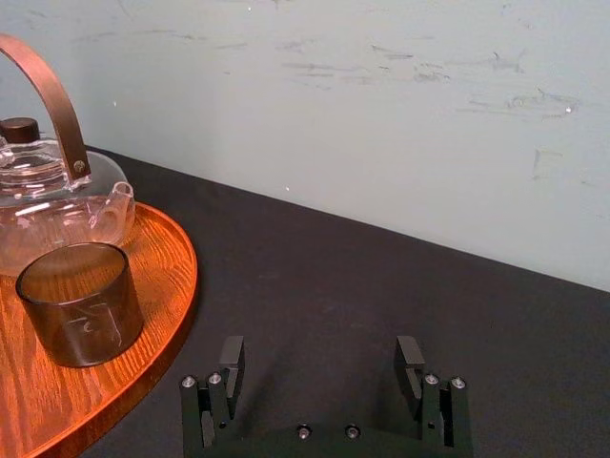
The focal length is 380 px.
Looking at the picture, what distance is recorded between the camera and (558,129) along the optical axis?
12.68 inches

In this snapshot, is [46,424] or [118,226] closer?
[46,424]

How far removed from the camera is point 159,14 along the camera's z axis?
44.8 cm

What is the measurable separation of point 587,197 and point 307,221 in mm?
272

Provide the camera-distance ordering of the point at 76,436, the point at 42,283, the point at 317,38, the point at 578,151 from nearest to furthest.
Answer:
the point at 76,436
the point at 42,283
the point at 578,151
the point at 317,38

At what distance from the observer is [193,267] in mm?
325

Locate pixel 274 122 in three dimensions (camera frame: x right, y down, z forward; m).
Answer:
(-0.039, -0.132, 0.441)

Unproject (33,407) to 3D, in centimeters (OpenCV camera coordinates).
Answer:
(-16.6, 10.5, 22.5)

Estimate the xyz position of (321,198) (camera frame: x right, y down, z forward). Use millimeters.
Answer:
(17, -44, 459)

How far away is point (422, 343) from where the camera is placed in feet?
0.94

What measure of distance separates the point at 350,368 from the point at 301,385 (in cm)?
3.7

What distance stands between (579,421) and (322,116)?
0.34 metres

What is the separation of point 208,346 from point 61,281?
0.11 metres

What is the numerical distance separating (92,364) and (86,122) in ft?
1.59

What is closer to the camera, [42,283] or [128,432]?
[128,432]

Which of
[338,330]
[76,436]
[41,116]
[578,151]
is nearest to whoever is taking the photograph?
[76,436]

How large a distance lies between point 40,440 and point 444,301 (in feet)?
0.99

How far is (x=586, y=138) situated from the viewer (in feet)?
1.04

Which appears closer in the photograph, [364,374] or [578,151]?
[364,374]

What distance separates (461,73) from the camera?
33.4 cm

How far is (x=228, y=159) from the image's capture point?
0.50 meters

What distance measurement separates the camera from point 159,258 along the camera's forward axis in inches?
14.09

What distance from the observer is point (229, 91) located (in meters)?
0.45
